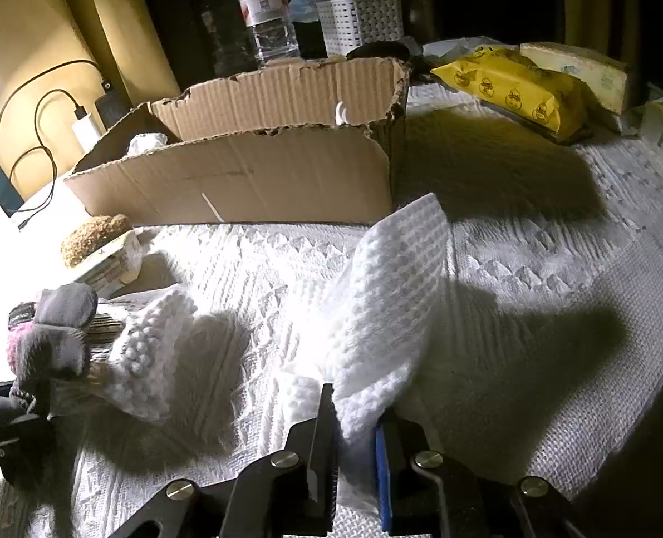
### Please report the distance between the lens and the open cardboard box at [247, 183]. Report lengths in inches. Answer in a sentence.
The open cardboard box at [247, 183] sits 7.4 in from the camera.

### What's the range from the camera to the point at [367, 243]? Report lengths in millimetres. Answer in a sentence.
The z-distance from the camera to the point at [367, 243] is 108 mm.

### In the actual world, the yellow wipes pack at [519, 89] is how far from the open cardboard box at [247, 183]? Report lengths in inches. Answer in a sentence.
The actual distance between the yellow wipes pack at [519, 89] and the open cardboard box at [247, 183] is close to 9.5 in.

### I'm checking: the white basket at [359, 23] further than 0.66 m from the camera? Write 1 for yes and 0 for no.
0

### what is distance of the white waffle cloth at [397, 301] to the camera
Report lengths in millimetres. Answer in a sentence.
The range from the camera to the white waffle cloth at [397, 301] is 103 mm.

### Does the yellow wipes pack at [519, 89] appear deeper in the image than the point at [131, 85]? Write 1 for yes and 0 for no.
0

